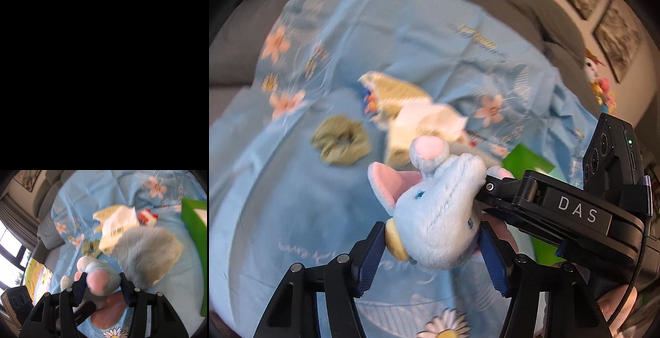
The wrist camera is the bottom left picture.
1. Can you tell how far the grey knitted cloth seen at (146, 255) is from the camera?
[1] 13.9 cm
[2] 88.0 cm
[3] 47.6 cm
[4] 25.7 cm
[1] 13.9 cm
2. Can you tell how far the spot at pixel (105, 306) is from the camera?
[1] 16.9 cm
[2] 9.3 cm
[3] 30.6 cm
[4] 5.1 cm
[2] 9.3 cm
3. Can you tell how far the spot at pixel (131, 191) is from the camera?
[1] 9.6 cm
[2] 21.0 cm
[2] 21.0 cm
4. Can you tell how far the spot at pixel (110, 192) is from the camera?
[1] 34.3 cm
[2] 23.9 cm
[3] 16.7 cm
[2] 23.9 cm
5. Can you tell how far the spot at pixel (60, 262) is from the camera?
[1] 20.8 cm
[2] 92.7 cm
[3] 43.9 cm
[3] 43.9 cm
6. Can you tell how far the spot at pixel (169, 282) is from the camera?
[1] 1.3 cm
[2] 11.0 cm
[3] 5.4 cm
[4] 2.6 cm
[2] 11.0 cm
